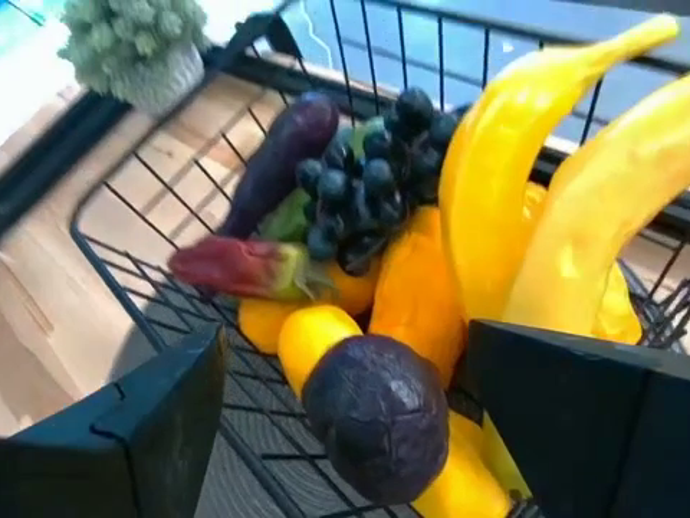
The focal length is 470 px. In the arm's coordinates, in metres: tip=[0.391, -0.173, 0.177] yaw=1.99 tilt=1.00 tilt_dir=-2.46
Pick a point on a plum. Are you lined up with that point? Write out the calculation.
Plum: at (378, 410)
Where the gripper would land if lowered vertically: (408, 416)
Error right in the picture ≈ -0.010 m
Error up in the picture ≈ 0.002 m
Picture right, in the arm's axes = (cos(yaw), sin(yaw)) = (cos(1.99), sin(1.99)) = (-0.407, 0.913)
Picture up, in the arm's axes = (-sin(yaw), cos(yaw)) = (-0.913, -0.407)
Move = error right × picture right + error up × picture up = -0.010 × (-0.407, 0.913) + 0.002 × (-0.913, -0.407) = (0.002, -0.010) m
Goal = tip + move = (0.391, -0.173) + (0.002, -0.010) = (0.393, -0.183) m
Distance to move = √(0.002² + (-0.010)²) = 0.010 m
Lined up (within 0.02 m)? 0.010 < 0.02, so yes
